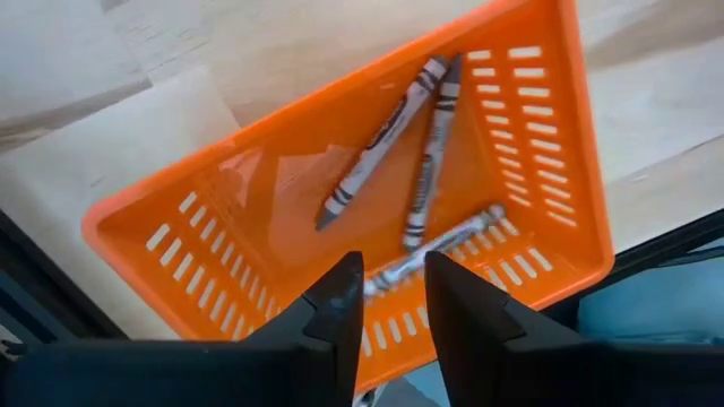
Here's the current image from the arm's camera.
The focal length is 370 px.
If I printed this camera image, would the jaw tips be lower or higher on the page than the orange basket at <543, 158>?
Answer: The jaw tips are lower in the camera image.
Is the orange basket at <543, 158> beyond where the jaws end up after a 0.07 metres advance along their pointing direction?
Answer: nope
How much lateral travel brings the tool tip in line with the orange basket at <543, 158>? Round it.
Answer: My estimate is 6 centimetres to the right.
